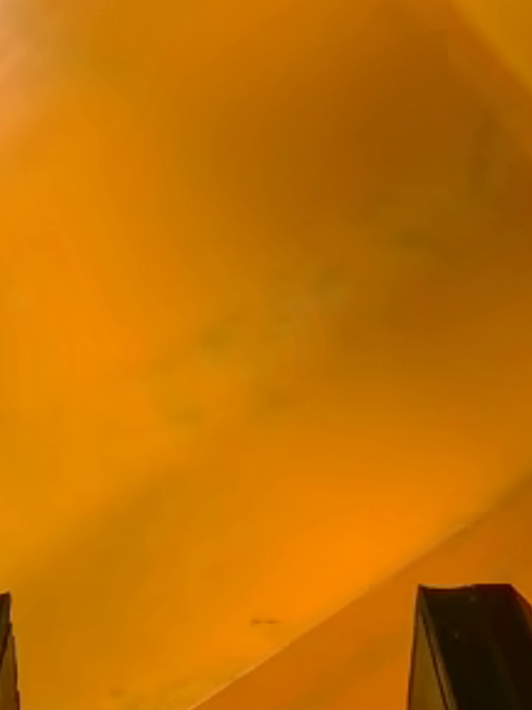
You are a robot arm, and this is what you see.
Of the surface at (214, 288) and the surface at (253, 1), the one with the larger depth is the surface at (214, 288).
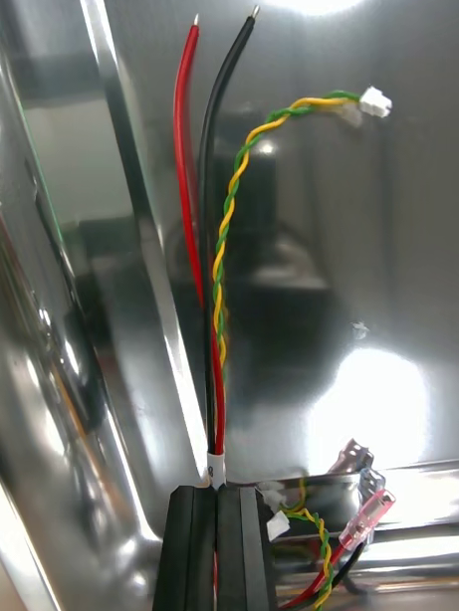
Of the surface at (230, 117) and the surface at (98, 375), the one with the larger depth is the surface at (98, 375).
